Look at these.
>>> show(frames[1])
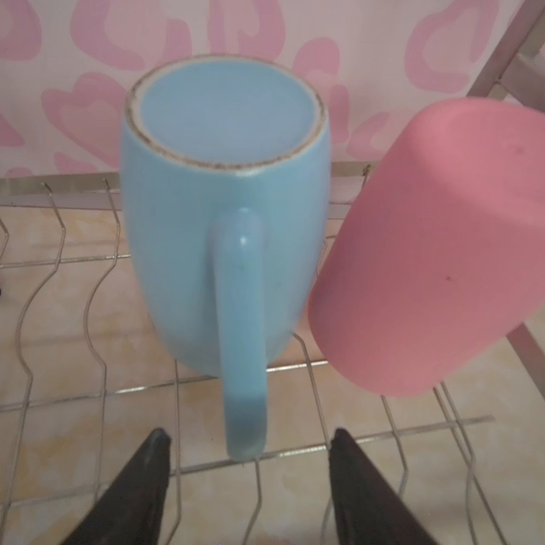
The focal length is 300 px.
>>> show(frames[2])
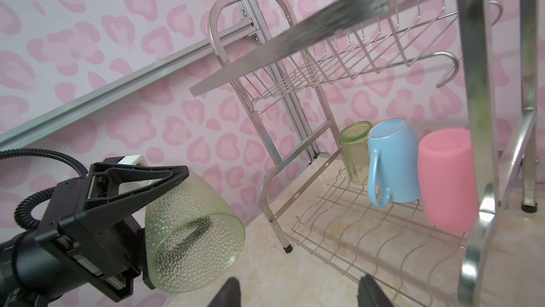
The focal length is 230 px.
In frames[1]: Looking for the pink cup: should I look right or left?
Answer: right
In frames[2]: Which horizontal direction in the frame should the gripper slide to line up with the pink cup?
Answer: right
